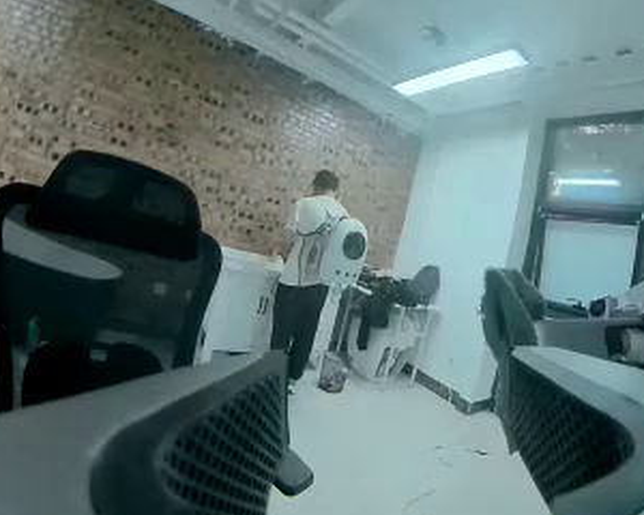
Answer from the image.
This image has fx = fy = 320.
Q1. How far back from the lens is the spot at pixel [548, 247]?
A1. 2.36m

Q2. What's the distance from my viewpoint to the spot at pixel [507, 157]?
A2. 2.46m

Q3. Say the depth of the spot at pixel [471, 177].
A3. 2.79m

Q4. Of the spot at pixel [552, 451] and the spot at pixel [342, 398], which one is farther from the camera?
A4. the spot at pixel [342, 398]

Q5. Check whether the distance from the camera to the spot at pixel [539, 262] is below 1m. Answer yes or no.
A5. no

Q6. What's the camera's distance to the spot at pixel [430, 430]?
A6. 2.14m

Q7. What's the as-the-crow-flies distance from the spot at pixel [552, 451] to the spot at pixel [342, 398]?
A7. 2.62m

